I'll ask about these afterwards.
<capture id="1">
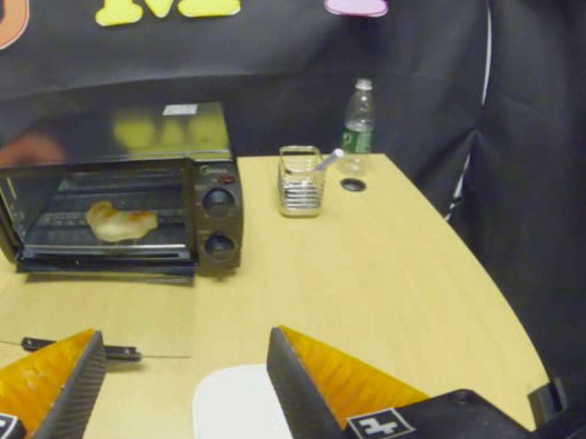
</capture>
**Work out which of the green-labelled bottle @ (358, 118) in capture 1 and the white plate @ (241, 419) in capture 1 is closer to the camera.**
white plate

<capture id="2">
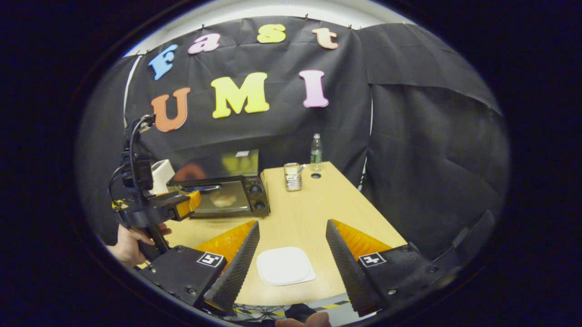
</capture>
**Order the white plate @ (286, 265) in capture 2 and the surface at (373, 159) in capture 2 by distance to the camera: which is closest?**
white plate @ (286, 265) in capture 2

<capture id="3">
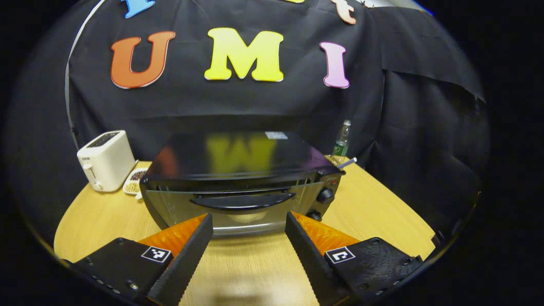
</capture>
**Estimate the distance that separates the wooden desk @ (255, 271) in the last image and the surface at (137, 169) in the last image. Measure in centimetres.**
51.3

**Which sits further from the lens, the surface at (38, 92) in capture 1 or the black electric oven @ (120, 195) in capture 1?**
surface at (38, 92) in capture 1

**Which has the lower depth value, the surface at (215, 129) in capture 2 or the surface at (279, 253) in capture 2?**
surface at (279, 253) in capture 2

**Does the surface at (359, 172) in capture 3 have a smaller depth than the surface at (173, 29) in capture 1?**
yes

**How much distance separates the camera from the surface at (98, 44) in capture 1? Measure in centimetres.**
64.6

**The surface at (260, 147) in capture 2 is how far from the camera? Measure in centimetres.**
88.0

